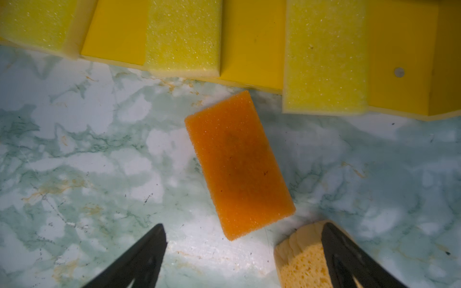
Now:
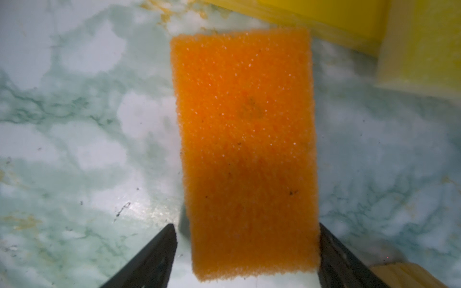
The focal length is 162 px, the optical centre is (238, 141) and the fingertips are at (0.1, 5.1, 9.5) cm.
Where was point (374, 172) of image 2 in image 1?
[297, 163]
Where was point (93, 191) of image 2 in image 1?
[132, 187]
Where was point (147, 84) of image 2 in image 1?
[162, 124]
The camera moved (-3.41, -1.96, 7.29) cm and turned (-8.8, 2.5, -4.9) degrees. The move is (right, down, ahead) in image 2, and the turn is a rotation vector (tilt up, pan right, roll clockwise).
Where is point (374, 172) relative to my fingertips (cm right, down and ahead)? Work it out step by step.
Match in image 1: (297, 163)
Lens distortion: small
With the camera's turn undone = (297, 163) rotated by (8.8, -2.5, 4.9) degrees = (288, 142)
Disparity in x = 288 - 374 = -86 px
Pixels from centre = 288 - 238 = 50 px
Depth = (focal length * move right - pixels from centre * move ahead) / disparity = (162 * (-3.41) - 50 * 7.29) / (-86) = (-552.42 - 364.5) / (-86) = -916.92 / (-86) = 10.7 cm
Right of the camera = (x - centre x) * depth / focal length = (374 - 238) * 10.7 / 162 = 9.0 cm
Down from the camera = (y - centre y) * depth / focal length = (172 - 141) * 10.7 / 162 = 2.0 cm
Offset = (right, down, depth) - fingertips = (9.0, 2.0, 10.7) - (0.1, 5.1, 9.5) = (8.9, -3.1, 1.2) cm
Would closing now pinch that exact spot? no
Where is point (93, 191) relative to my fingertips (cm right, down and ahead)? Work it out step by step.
Match in image 1: (132, 187)
Lens distortion: small
With the camera's turn undone = (132, 187) rotated by (8.8, -2.5, 4.9) degrees = (122, 153)
Disparity in y = 153 - 191 = -38 px
Pixels from centre = 153 - 141 = 12 px
Depth = (focal length * move down - pixels from centre * move ahead) / disparity = (162 * (-1.96) - 12 * 7.29) / (-38) = (-317.52 - 87.48) / (-38) = -405 / (-38) = 10.7 cm
Right of the camera: about -9.7 cm
Down from the camera: about 3.1 cm
Offset = (right, down, depth) - fingertips = (-9.7, 3.1, 10.7) - (0.1, 5.1, 9.5) = (-9.8, -2.0, 1.2) cm
Would closing now pinch that exact spot? no
